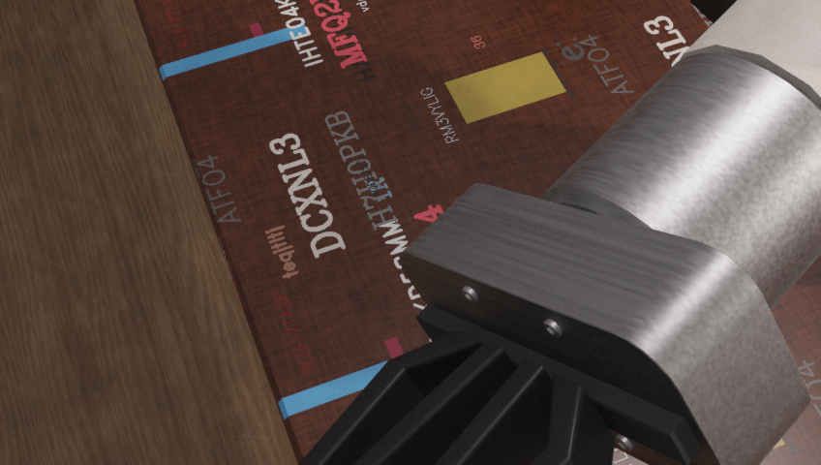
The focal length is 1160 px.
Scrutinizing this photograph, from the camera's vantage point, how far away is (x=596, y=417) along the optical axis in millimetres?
274

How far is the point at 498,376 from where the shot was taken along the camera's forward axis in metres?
0.297

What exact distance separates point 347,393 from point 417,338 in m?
0.037

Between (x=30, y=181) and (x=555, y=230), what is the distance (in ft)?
4.280

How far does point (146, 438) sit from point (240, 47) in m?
0.811

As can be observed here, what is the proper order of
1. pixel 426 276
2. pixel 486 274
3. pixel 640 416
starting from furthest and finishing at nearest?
1. pixel 426 276
2. pixel 486 274
3. pixel 640 416

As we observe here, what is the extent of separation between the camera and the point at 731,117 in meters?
0.293

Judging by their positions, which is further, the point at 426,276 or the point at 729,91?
the point at 426,276

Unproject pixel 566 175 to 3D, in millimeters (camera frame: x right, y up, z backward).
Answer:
(41, 15, -305)

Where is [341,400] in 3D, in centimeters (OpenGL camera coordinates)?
(-2.7, -6.6, -45.5)

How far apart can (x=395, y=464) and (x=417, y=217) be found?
0.735 ft

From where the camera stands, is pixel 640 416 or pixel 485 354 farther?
pixel 485 354

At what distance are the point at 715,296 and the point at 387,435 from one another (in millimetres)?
91

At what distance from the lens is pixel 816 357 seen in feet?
1.506

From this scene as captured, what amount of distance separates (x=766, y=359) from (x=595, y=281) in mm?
42

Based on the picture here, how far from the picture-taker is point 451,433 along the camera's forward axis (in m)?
0.295

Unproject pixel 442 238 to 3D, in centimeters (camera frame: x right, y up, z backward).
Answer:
(0.9, -0.2, -31.7)

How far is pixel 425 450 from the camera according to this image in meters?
0.292

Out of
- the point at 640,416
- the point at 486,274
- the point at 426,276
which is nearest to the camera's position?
the point at 640,416

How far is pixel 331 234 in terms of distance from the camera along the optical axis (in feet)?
1.638

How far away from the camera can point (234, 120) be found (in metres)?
0.537

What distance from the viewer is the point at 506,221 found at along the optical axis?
307mm
